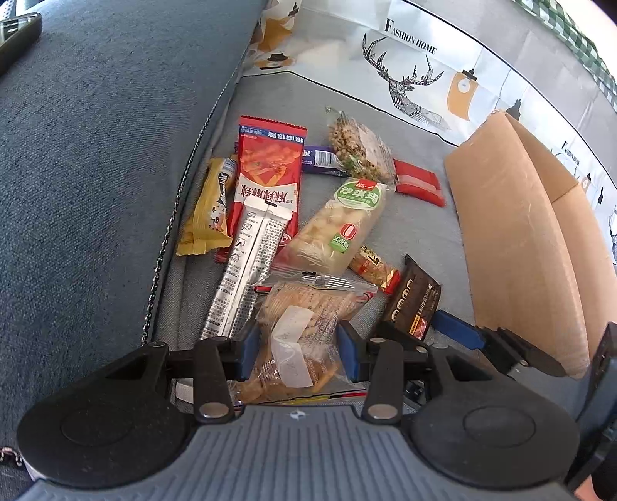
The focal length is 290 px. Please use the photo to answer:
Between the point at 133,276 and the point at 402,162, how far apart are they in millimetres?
322

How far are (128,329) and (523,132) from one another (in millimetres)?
479

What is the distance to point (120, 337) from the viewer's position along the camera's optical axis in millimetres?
106

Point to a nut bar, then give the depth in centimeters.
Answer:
(358, 150), 25.6 centimeters

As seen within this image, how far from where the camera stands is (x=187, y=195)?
0.227 meters

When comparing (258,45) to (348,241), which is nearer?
(348,241)

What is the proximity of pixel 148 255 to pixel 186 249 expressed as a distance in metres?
0.046

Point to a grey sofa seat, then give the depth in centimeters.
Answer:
[417,231], 29.5 centimeters

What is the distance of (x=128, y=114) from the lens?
94mm

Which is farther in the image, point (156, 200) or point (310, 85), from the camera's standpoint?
point (310, 85)

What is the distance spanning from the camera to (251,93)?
1.047 ft

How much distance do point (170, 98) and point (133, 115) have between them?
3.6 centimetres

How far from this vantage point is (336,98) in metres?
0.355

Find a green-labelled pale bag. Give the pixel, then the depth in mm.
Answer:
(339, 227), 224 mm

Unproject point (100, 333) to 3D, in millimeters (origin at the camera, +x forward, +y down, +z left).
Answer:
(87, 28, 75)

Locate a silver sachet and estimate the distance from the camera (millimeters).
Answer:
(246, 265), 202 millimeters

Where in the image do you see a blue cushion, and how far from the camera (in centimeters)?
[96, 173], 8.1 centimeters

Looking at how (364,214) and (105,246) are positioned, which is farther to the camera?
(364,214)

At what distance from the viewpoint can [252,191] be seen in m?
0.231

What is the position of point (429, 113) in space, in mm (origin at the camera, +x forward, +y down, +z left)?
(436, -263, -235)

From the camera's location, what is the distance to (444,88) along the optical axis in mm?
464

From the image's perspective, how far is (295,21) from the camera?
367mm

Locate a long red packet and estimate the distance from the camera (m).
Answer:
(269, 169), 0.239 m
